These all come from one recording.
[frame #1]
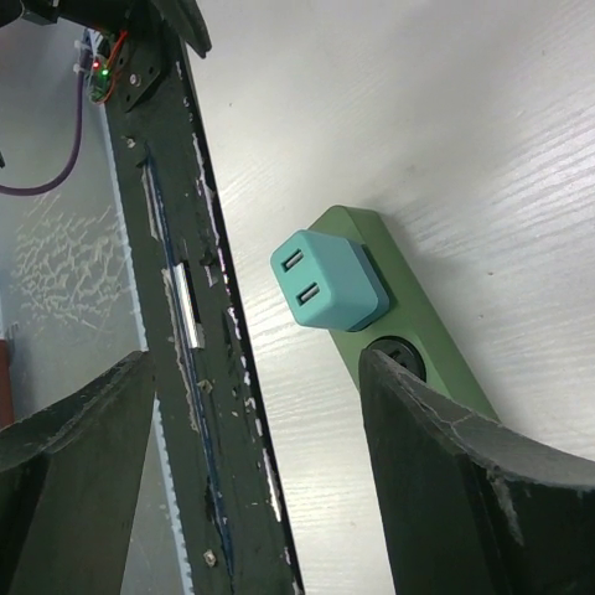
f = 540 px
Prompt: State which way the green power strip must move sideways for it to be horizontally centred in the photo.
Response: left

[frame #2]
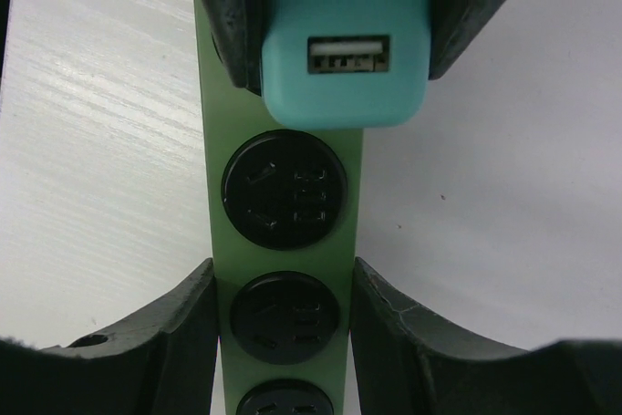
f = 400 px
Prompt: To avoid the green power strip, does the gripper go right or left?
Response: right

